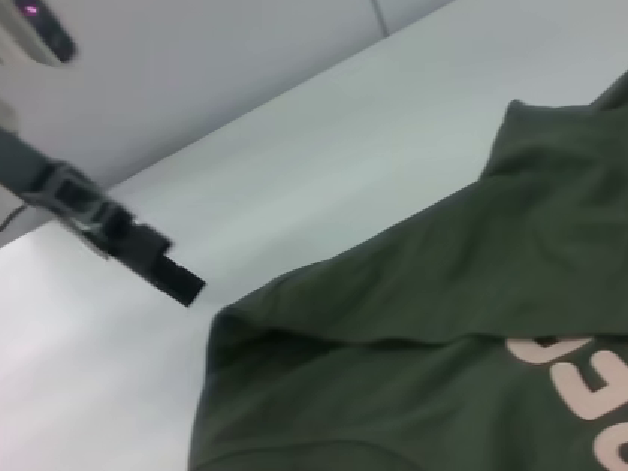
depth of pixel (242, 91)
90.6 centimeters
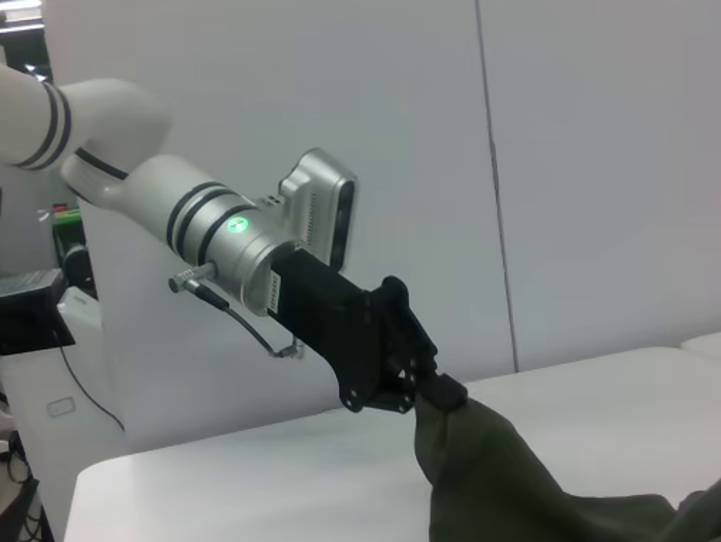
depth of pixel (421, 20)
85.6 centimeters
